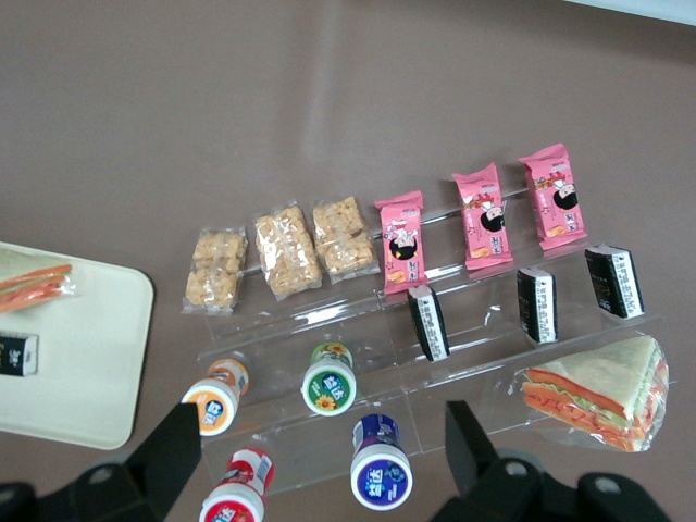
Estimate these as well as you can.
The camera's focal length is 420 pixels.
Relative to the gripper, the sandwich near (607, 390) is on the right.
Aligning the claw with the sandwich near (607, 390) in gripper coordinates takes 23.1 cm right and 8.6 cm down.
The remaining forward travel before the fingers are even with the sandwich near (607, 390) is 20.0 cm.
